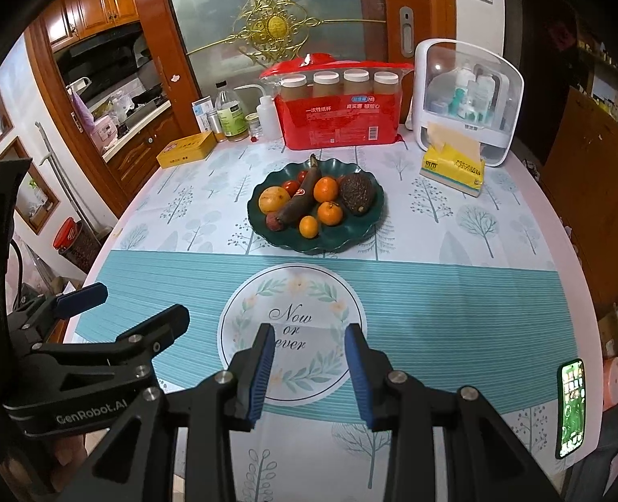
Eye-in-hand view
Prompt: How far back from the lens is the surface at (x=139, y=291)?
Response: around 15 inches

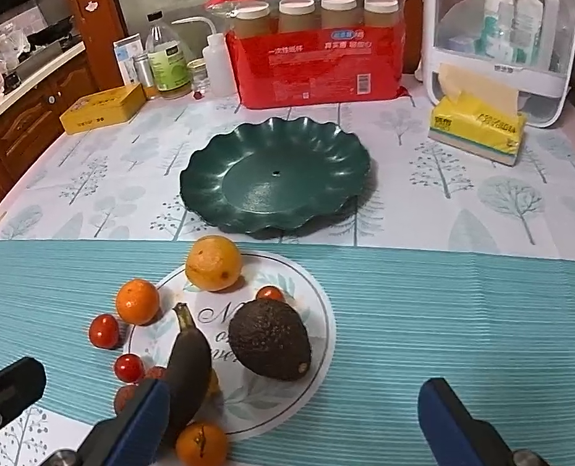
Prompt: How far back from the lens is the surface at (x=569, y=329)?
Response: around 11 inches

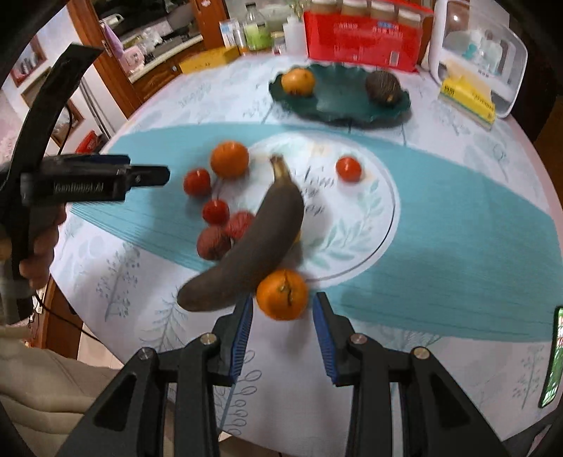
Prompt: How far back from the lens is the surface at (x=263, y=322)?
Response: around 7 inches

